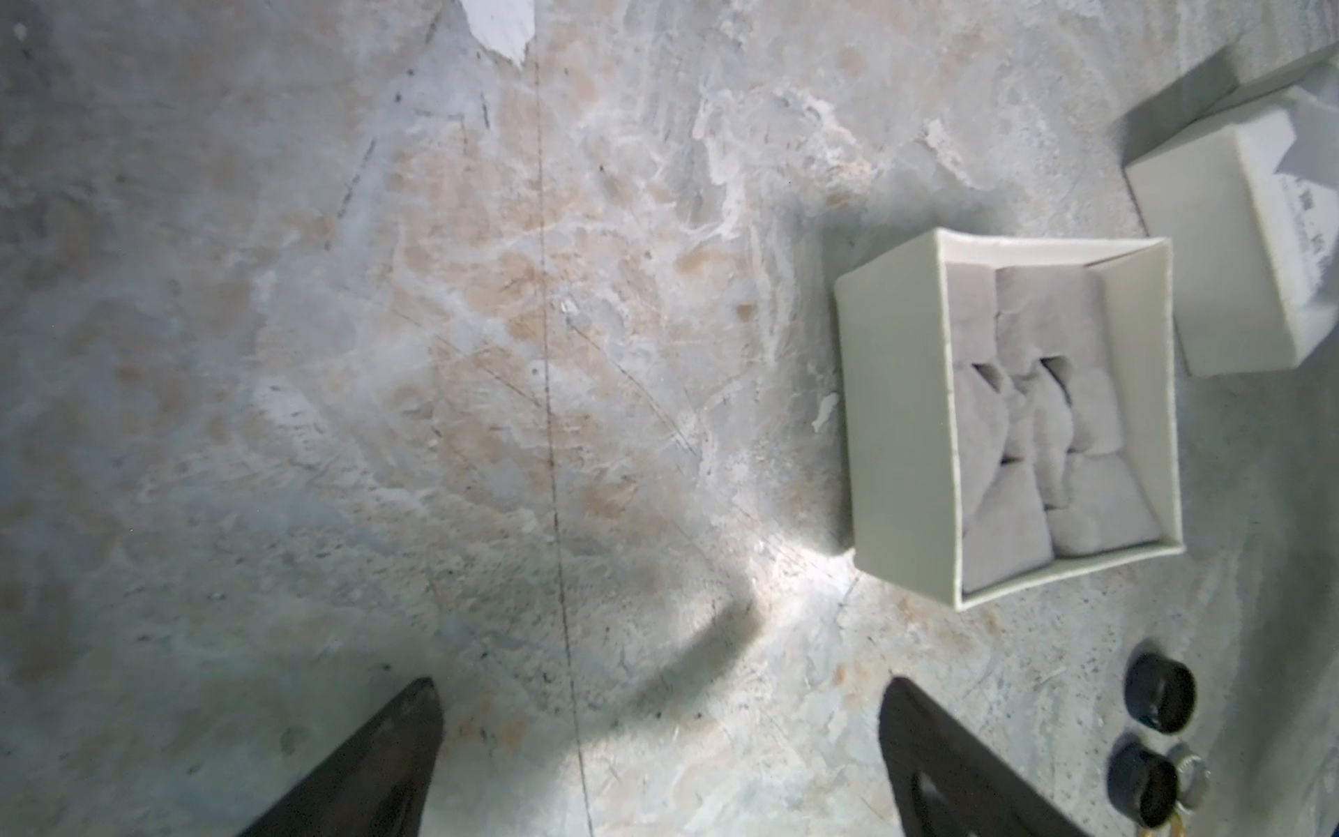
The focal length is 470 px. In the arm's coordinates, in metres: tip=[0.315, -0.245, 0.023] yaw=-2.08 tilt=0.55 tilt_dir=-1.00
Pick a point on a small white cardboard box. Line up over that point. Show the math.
Small white cardboard box: pixel (876, 361)
Where the gripper would land: (643, 658)
Error right in the picture ≈ 0.052 m
Error up in the picture ≈ 0.065 m
Picture right, in the arm's axes = (cos(yaw), sin(yaw)) = (cos(-2.08), sin(-2.08)) = (-0.487, -0.873)
Picture up, in the arm's axes = (-sin(yaw), cos(yaw)) = (0.873, -0.487)
Move = error right × picture right + error up × picture up = 0.052 × (-0.487, -0.873) + 0.065 × (0.873, -0.487) = (0.031, -0.077) m
New position = tip + move = (0.315, -0.245) + (0.031, -0.077) = (0.346, -0.322) m
Length of the move = √(0.031² + (-0.077)²) = 0.083 m
Lined up already (within 0.02 m)? 0.083 ≥ 0.02, so no
